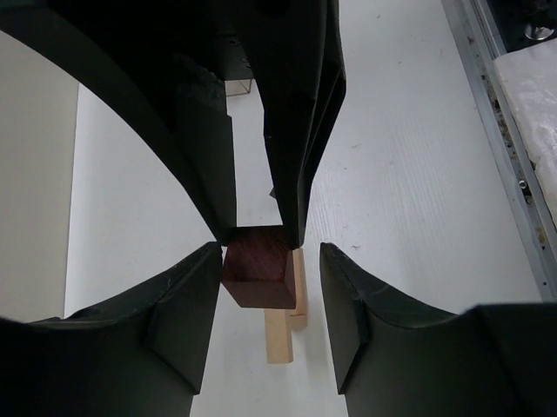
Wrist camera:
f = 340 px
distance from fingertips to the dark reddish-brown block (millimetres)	9
